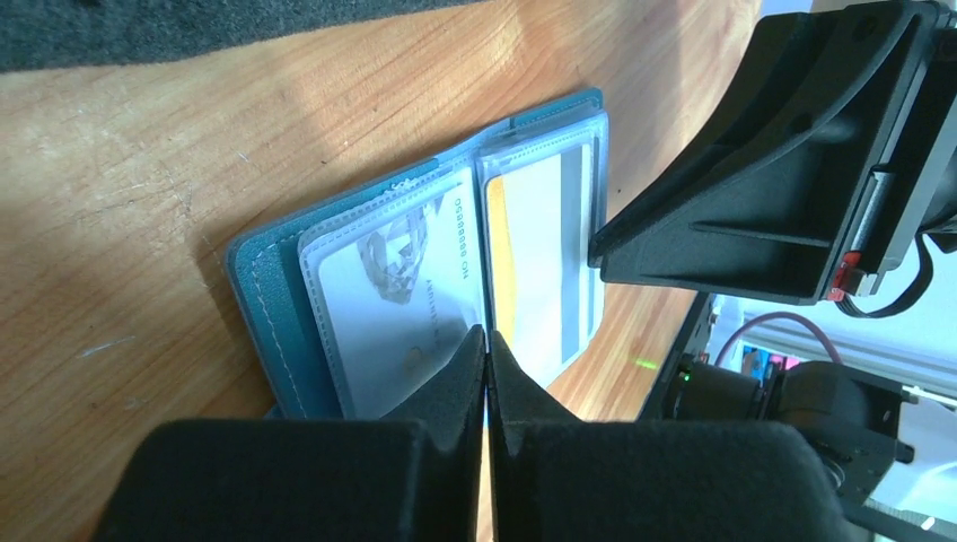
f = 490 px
### Whether the card holder at (380, 239) is to the gripper's right.
No

### Could you estimate how far the card holder at (380, 239) is from the camera, in cm? Leave out the unit.
11.6

